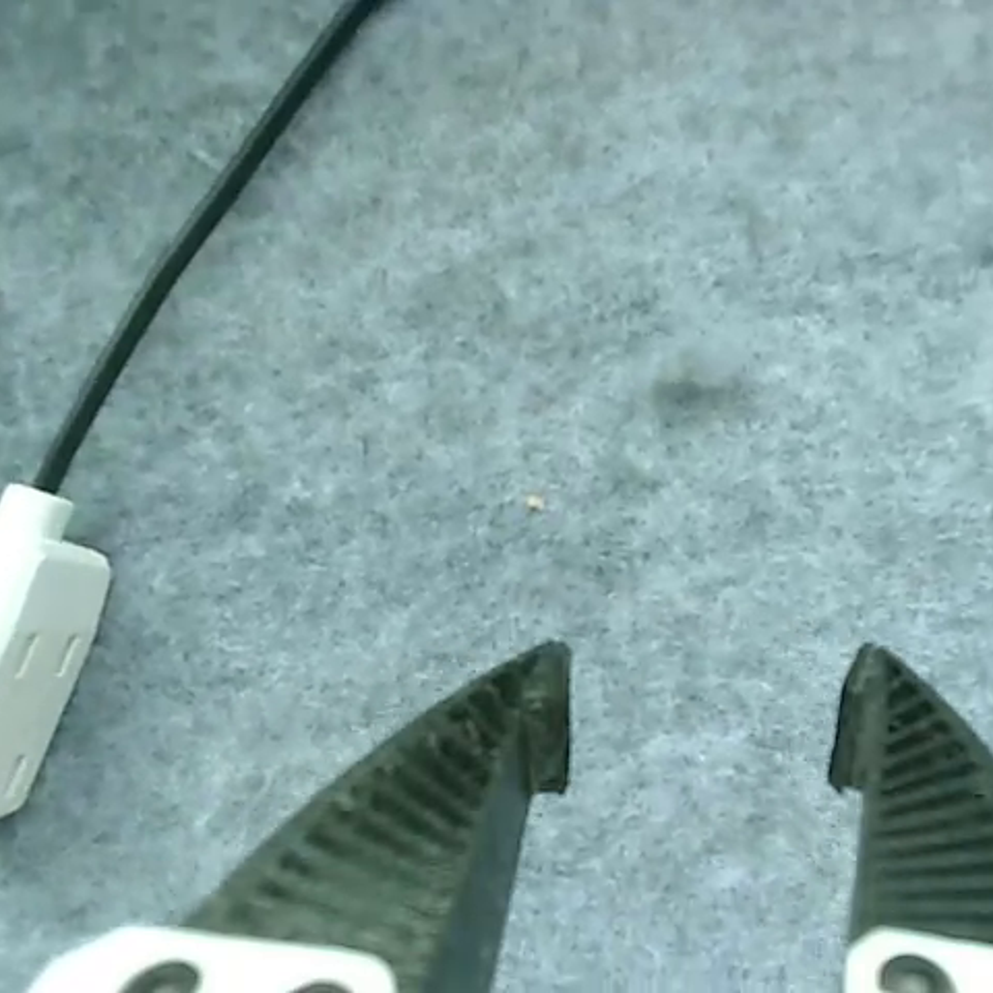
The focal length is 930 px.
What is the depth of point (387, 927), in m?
0.08
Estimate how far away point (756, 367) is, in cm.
18.0
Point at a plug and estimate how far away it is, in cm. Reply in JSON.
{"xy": [25, 590], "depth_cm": 15.0}
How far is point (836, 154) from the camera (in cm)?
18.5
